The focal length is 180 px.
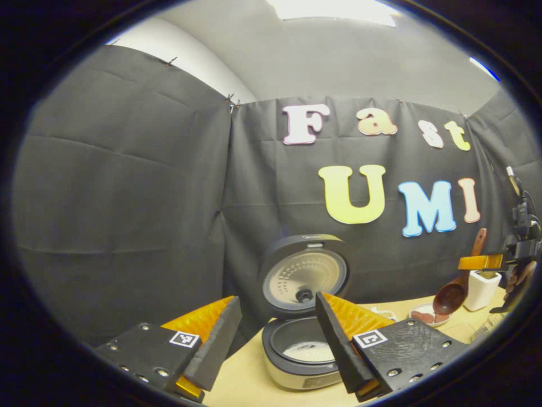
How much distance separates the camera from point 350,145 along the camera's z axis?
0.911 m

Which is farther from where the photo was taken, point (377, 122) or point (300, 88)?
point (300, 88)

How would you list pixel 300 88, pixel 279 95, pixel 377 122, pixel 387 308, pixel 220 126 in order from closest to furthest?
pixel 387 308 < pixel 377 122 < pixel 220 126 < pixel 300 88 < pixel 279 95

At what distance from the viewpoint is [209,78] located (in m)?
1.608

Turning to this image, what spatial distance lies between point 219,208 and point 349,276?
0.818 m

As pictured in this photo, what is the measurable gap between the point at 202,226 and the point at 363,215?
816 mm

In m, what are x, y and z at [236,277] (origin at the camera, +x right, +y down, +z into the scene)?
(-0.207, 0.488, 0.962)

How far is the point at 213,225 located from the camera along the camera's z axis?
957 mm

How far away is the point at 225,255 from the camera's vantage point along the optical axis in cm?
98.5

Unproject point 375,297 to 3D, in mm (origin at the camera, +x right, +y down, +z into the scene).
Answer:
(542, 561, 705)

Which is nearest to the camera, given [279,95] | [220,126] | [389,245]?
[389,245]

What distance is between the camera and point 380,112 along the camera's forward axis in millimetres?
895

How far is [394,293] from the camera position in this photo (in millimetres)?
675

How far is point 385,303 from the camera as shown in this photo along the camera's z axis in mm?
573

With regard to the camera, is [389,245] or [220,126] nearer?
[389,245]

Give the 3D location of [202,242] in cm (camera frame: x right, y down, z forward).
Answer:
(-35.1, 22.7, 85.9)

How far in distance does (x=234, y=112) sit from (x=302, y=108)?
20.45 inches

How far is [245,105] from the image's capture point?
1.193 metres

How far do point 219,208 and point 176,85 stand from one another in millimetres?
888

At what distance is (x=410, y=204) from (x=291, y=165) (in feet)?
2.320

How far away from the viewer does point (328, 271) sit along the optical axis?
407mm

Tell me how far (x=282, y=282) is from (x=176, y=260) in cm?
53.9

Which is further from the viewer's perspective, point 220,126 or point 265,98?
point 265,98
